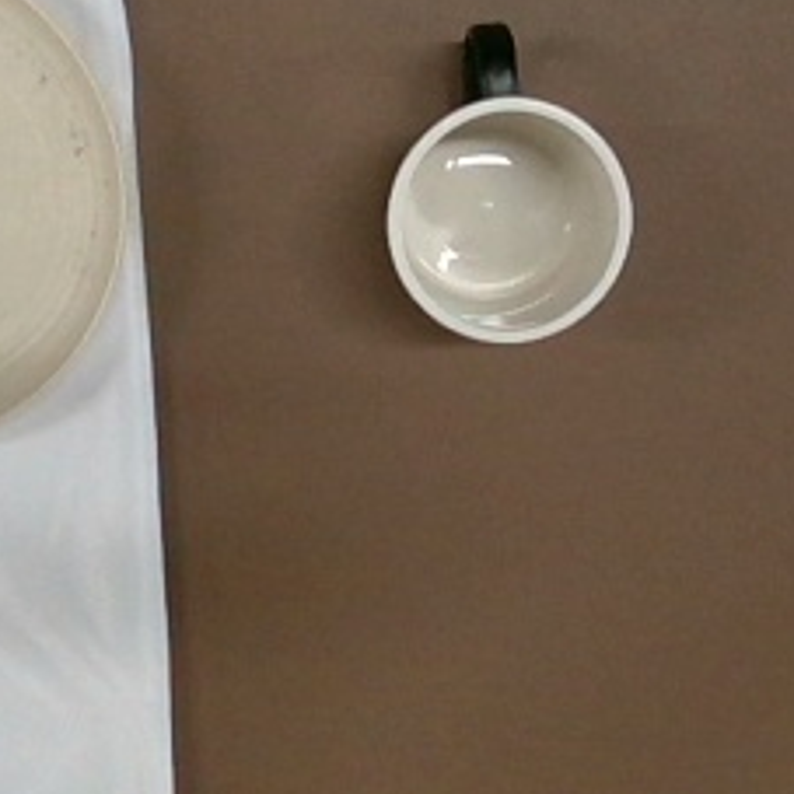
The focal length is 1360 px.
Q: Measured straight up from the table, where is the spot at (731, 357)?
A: Its height is 0.0 centimetres.
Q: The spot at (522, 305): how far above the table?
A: It's 1.5 centimetres up.
